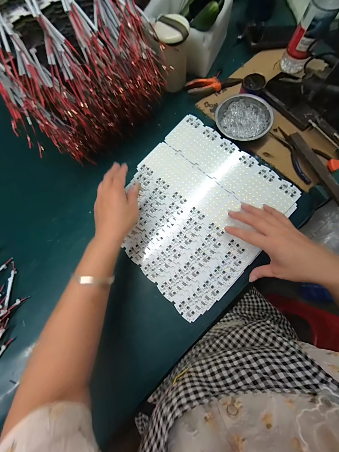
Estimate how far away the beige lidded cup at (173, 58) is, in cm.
43.2
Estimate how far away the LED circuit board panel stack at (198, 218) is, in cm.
37.8
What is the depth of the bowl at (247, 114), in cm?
42.7
